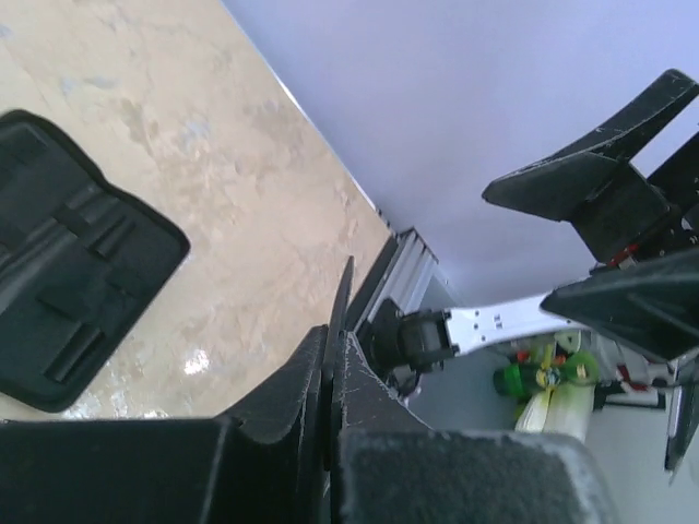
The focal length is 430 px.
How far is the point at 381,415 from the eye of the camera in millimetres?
76

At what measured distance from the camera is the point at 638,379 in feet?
2.534

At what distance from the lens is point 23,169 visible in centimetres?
40.1

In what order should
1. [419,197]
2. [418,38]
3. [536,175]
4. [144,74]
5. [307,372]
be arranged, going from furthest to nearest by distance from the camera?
[419,197]
[418,38]
[144,74]
[536,175]
[307,372]

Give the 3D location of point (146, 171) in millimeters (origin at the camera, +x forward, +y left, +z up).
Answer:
(506, 251, 112)

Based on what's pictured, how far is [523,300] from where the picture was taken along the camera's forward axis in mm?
575

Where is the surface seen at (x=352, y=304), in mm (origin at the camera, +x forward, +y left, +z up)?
(696, 7, -63)

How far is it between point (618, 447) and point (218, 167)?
172.7 cm

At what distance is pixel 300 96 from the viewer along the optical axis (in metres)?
0.789

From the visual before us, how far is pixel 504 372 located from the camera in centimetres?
92.7

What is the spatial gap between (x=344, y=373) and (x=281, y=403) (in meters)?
0.020

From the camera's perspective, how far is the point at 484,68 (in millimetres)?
643

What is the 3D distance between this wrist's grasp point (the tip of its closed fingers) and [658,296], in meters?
0.154

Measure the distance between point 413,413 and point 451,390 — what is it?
0.126 meters

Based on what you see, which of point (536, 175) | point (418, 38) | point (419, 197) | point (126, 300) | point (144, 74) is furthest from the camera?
point (419, 197)

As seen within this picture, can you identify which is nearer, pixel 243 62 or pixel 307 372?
pixel 307 372

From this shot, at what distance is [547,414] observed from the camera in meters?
0.886

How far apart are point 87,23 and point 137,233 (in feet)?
0.905

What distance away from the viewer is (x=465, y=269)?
2.961ft

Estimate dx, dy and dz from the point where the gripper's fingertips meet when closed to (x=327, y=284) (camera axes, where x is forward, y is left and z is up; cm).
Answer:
(52.1, 3.8, -0.5)

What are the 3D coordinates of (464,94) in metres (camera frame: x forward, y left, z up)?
(0.678, -0.173, 0.274)

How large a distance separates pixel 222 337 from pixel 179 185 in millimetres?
199

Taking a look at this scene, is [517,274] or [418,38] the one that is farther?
[517,274]

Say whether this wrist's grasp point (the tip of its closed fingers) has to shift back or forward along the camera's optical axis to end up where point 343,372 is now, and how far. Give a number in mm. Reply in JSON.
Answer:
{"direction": "back", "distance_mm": 49}

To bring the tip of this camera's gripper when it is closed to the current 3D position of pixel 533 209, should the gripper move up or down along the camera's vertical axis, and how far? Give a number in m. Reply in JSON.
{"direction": "up", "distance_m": 0.059}

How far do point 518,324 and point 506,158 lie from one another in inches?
11.95

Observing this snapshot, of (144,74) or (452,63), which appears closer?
(144,74)
